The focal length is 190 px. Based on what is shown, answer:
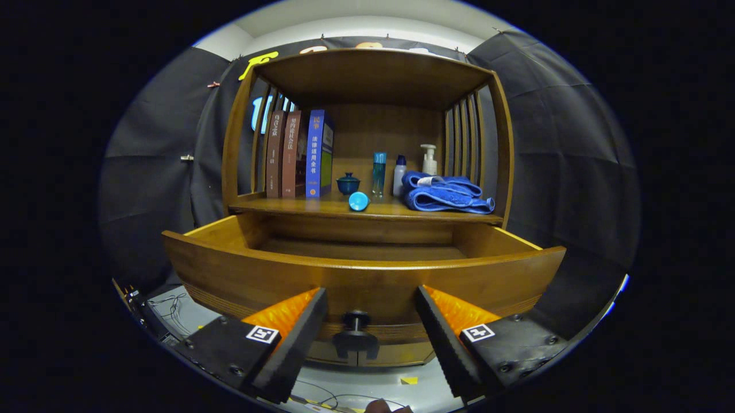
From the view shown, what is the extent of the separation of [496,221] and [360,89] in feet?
1.74

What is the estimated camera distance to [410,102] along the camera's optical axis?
0.52 meters

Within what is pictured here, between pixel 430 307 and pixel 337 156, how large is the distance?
0.59 m

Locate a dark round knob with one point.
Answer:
(356, 319)

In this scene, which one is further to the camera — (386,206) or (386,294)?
(386,206)

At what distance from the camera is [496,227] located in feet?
0.96

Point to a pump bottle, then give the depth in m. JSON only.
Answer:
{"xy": [428, 160], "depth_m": 0.517}

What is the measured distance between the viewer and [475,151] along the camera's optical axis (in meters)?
0.40

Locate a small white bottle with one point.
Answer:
(399, 175)

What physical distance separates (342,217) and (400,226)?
18.1 cm

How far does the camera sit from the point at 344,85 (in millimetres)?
408

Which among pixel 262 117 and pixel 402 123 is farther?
pixel 402 123

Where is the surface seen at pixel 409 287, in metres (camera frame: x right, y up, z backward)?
(0.030, -0.068, -0.140)

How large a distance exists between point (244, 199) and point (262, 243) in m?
0.12

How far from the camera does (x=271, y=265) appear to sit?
0.13m

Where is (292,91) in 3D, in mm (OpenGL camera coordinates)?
(-240, 425, -413)

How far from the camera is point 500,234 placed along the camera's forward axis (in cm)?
26.5

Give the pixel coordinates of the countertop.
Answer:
(321, 207)

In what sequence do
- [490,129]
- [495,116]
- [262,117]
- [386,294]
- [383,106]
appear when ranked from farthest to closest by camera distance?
1. [490,129]
2. [383,106]
3. [262,117]
4. [495,116]
5. [386,294]

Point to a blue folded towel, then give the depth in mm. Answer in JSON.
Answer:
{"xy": [445, 194], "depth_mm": 330}

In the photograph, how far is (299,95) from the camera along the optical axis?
0.45m

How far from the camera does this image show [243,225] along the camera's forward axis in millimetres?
309

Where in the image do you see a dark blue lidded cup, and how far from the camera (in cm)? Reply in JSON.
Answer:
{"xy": [347, 183], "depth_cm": 50.3}
